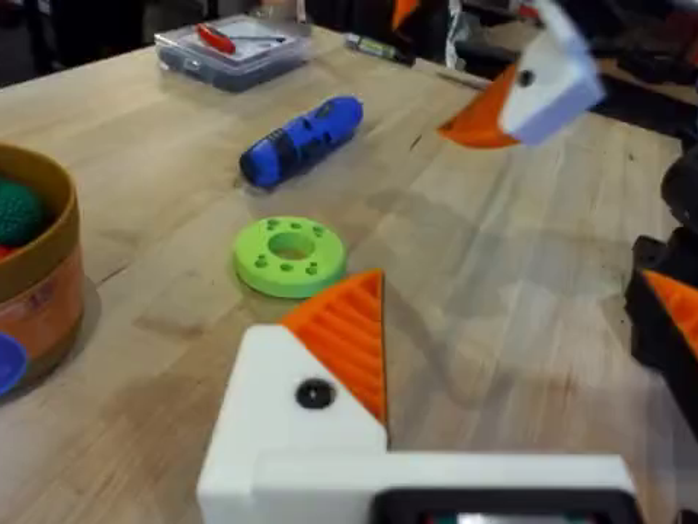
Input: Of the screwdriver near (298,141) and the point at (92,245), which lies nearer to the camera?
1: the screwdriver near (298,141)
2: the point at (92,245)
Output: 2
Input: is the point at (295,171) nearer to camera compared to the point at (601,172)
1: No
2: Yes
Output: 2
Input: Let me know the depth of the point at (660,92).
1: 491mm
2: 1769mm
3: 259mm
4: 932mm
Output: 2
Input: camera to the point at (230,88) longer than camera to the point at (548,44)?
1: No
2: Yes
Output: 2
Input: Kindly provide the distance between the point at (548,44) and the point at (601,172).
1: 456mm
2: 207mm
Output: 1
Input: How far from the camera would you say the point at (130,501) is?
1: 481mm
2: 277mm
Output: 2
